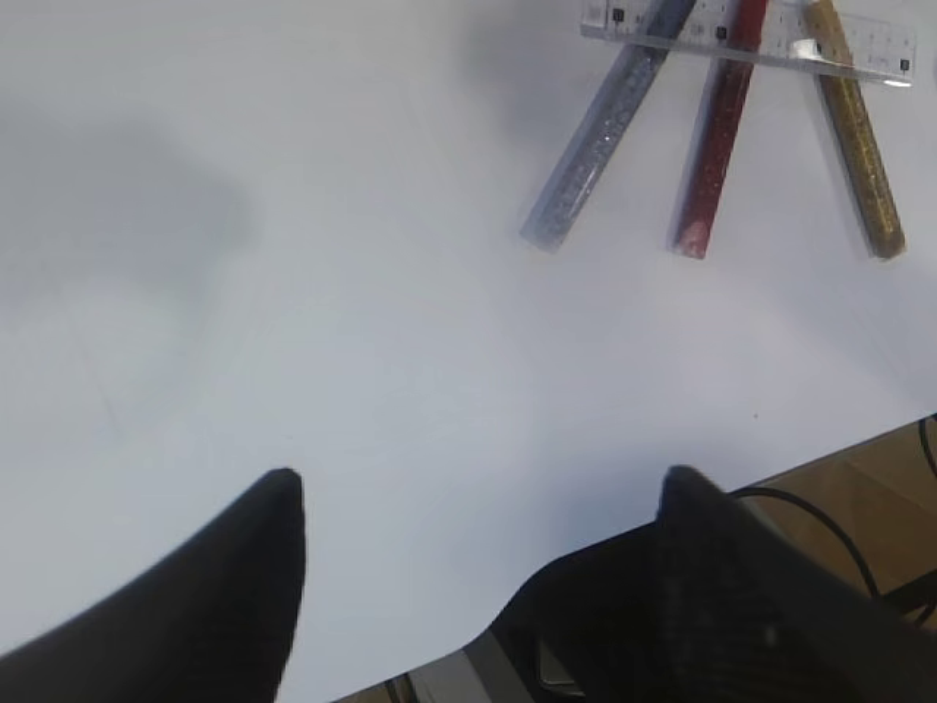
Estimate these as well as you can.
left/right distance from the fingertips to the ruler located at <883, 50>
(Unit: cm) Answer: right: 19 cm
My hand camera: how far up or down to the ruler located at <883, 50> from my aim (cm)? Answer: up: 7 cm
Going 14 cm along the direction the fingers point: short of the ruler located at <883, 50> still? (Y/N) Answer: Y
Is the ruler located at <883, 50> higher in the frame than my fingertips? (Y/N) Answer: Y
